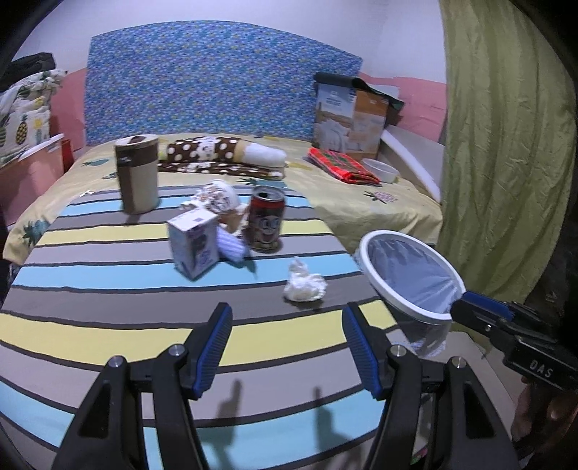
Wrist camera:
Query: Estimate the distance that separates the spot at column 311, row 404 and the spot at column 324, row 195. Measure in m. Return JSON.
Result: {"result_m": 0.680}
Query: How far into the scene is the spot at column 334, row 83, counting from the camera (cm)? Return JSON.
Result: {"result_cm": 106.0}
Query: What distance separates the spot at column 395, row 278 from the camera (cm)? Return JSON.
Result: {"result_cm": 48.1}
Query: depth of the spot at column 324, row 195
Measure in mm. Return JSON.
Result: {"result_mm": 750}
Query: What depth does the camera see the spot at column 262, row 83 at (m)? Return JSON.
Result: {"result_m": 1.153}
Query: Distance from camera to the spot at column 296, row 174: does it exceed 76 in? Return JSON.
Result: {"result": false}
